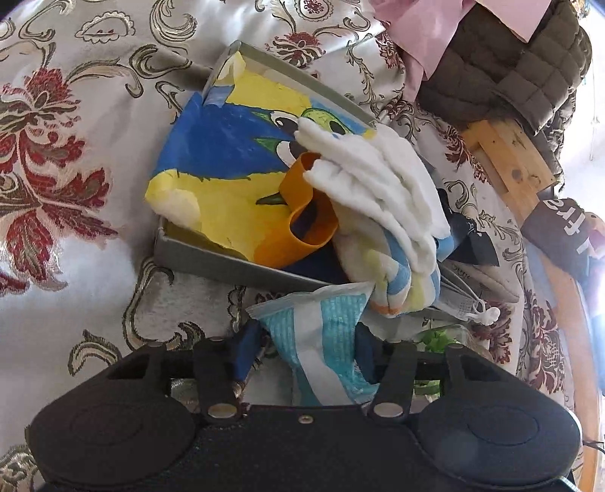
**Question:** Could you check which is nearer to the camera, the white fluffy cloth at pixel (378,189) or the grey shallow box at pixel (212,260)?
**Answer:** the grey shallow box

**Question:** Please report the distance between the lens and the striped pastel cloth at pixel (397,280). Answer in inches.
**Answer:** 6.0 in

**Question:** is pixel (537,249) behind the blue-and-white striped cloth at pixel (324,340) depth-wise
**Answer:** yes

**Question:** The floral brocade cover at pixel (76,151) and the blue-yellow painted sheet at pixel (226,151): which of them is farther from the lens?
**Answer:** the blue-yellow painted sheet

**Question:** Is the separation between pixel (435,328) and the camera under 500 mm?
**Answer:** yes

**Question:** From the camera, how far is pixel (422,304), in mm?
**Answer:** 167 mm

